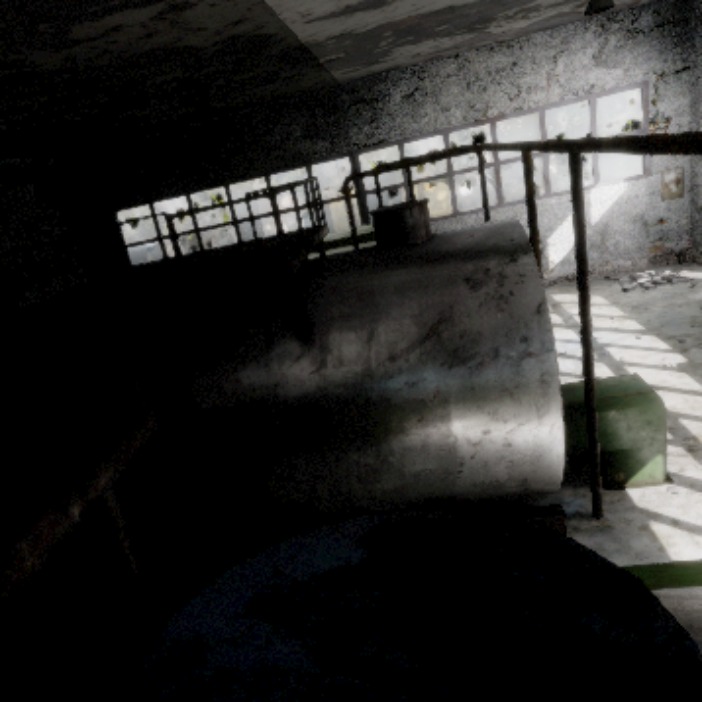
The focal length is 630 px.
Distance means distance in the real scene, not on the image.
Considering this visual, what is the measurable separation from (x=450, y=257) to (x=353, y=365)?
67.7 inches

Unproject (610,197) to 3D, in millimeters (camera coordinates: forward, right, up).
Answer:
(19162, 7288, 4282)

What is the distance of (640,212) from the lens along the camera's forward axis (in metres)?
19.2

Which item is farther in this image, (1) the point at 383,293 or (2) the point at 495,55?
(2) the point at 495,55

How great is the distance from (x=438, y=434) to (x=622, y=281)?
45.4 ft

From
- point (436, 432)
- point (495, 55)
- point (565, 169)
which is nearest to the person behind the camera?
point (436, 432)

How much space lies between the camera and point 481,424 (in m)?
7.06

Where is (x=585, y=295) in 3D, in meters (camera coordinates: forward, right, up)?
(7.35, 2.56, 0.58)

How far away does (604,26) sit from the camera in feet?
58.9

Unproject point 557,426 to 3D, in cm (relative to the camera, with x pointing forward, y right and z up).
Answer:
(702, 221, -85)

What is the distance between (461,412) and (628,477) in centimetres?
318

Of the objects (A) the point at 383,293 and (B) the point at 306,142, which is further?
(B) the point at 306,142

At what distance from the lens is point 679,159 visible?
1878cm

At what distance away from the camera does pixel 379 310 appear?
7.30 metres

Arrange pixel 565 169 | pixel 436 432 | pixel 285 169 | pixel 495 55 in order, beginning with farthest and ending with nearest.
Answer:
1. pixel 565 169
2. pixel 285 169
3. pixel 495 55
4. pixel 436 432

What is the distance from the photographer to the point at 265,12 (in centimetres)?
871

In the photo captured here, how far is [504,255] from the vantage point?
740cm

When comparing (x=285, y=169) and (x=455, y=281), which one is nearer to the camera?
(x=455, y=281)

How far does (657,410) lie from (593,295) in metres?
10.4

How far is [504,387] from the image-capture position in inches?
273

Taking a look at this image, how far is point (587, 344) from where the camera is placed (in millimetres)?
7505

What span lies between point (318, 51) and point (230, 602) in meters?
13.1

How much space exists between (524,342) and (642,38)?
14794 mm
